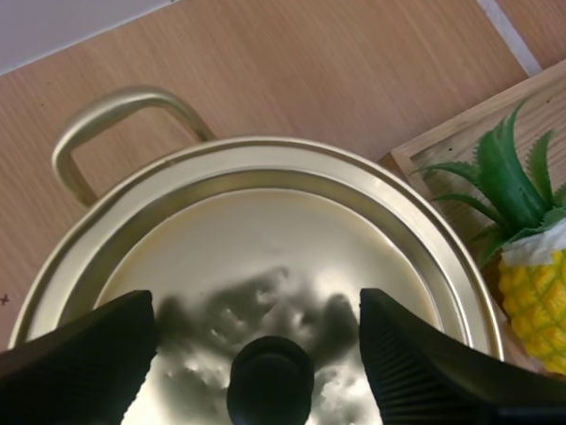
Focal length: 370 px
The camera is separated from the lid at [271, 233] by 5.3 in.
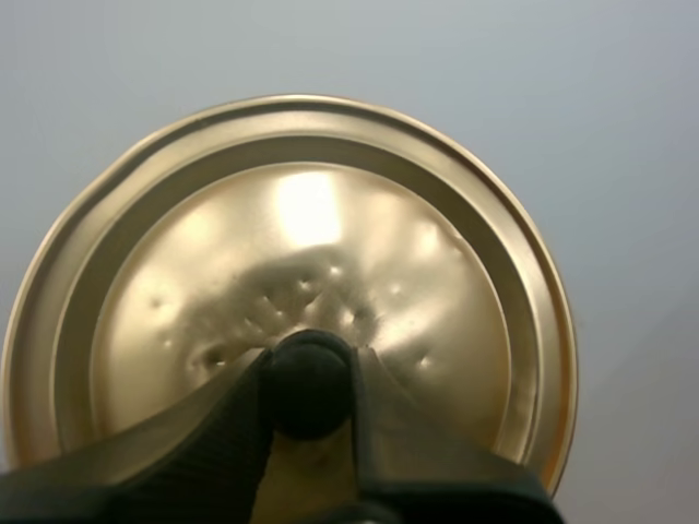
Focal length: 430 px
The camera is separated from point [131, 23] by 10.6 in.
